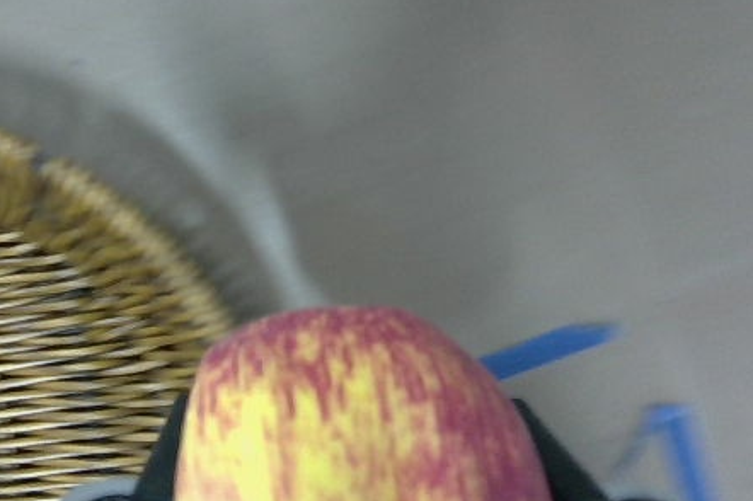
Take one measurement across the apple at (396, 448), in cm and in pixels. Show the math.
Real span ≈ 5.1 cm
Edges: (179, 448), (532, 448)
Span in the image = 532 − 179 = 353 px
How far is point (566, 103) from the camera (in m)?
0.243
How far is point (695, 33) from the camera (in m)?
0.239
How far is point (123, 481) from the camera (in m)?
0.237
